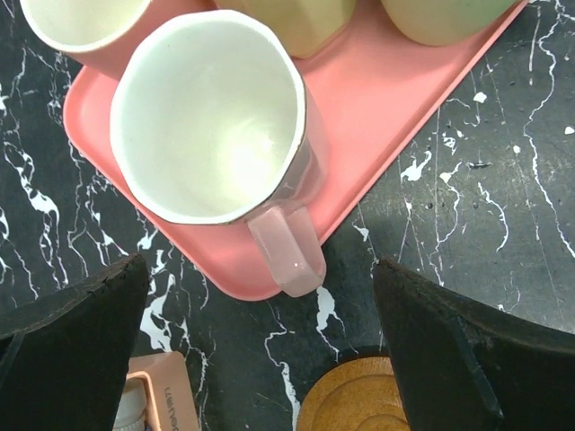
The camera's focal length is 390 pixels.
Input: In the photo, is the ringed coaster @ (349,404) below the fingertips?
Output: Yes
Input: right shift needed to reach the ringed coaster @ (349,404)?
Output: Yes
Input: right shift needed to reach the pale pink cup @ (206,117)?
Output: No
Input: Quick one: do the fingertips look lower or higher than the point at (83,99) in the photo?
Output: Lower
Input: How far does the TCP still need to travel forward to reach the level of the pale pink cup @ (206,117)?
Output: 7.5 cm
